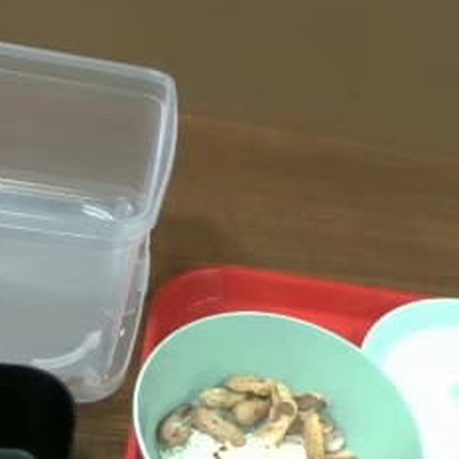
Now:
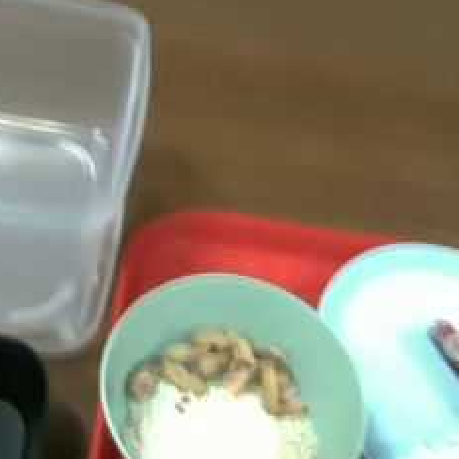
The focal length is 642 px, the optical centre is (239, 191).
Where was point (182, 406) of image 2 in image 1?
[219, 455]
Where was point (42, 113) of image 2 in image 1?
[69, 179]
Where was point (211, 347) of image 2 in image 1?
[248, 395]
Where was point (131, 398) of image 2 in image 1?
[162, 447]
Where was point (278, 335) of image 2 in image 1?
[320, 380]
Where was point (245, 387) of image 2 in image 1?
[286, 436]
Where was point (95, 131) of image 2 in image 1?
[119, 198]
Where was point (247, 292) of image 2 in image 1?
[284, 331]
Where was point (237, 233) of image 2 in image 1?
[267, 289]
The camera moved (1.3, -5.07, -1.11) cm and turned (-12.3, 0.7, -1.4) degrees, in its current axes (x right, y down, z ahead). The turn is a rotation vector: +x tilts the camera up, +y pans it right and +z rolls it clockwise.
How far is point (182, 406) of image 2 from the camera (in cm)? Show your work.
Same point in image 1: (219, 455)
Lens distortion: small
Corrected for the turn = (219, 455) rotated by (12.3, -0.7, 1.4) degrees = (208, 304)
Disparity in y = 304 − 406 = -102 px
Pixels from centre = 304 − 191 = 113 px
Depth = (focal length × move down − pixels from centre × move ahead) / disparity = (642 × (-5.07) − 113 × (-1.11)) / (-102) = (-3254.94 − (-125.43)) / (-102) = -3129.51 / (-102) = 30.7 cm
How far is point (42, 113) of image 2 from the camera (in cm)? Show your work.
Same point in image 1: (69, 179)
Lens distortion: small
Corrected for the turn = (69, 179) rotated by (12.3, -0.7, 1.4) degrees = (58, 34)
Disparity in y = 34 − 113 = -79 px
Pixels from centre = 34 − 191 = -157 px
Depth = (focal length × move down − pixels from centre × move ahead) / disparity = (642 × (-5.07) − (-157) × (-1.11)) / (-79) = (-3254.94 − 174.27) / (-79) = -3429.21 / (-79) = 43.4 cm
